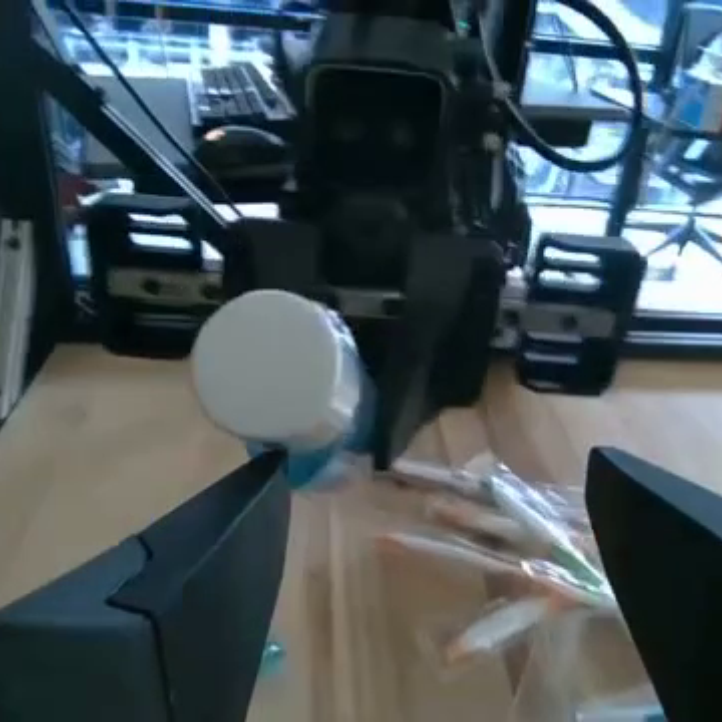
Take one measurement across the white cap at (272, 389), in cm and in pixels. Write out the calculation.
Actual span ≈ 2.2 cm
Endpoints: (261, 441), (293, 296)
Span in the image = √((293 − 261)² + (441 − 296)²) = 148 px
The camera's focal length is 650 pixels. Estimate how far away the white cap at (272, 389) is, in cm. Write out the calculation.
Depth = focal length × actual span / span in the image = 650 × 2.2 / 148 = 9.7 cm
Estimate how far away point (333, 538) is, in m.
0.389
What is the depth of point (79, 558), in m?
0.357
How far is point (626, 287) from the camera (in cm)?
21.9
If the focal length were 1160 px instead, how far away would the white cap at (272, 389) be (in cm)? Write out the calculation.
Depth = focal length × actual span / span in the image = 1160 × 2.2 / 148 = 17.2 cm
